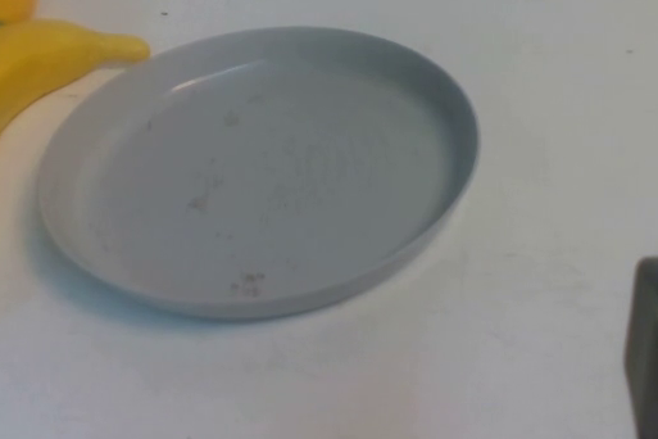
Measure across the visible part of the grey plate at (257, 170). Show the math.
True size ≈ 18.0 cm
Edges: (39, 211), (477, 138)
Size in pixels = √((477 − 39)² + (211 − 138)²) = 444 px
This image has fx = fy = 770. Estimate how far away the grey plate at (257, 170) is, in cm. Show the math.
Distance = focal length × true size ÷ size in pixels = 770 × 18.0 ÷ 444 = 31.2 cm
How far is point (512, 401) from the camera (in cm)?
25.3
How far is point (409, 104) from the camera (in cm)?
36.8
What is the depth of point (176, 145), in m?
0.351
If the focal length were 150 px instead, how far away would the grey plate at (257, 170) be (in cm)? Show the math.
Distance = focal length × true size ÷ size in pixels = 150 × 18.0 ÷ 444 = 6.1 cm
